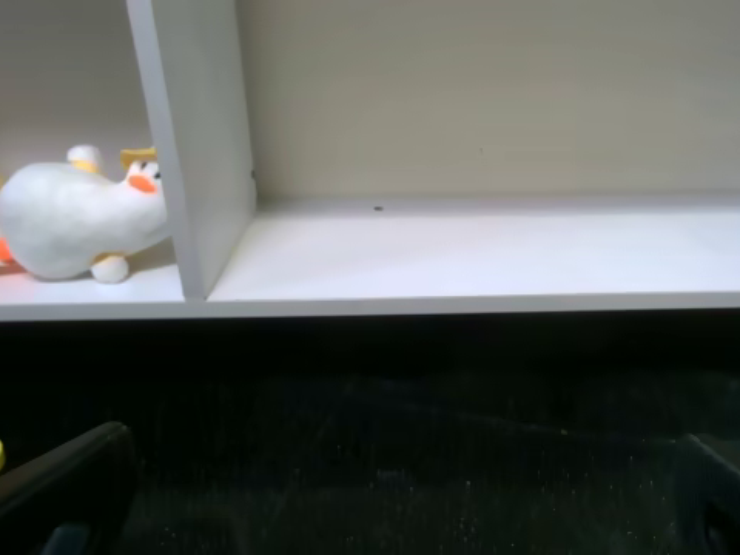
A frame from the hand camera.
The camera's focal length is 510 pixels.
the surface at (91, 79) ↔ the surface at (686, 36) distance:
507 millimetres
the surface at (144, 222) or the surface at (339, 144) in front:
The surface at (144, 222)
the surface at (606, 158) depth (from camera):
483 millimetres
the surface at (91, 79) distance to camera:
417 millimetres
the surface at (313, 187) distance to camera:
490 millimetres
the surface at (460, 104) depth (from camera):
456 millimetres
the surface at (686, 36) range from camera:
433 millimetres
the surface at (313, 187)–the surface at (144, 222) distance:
193 millimetres
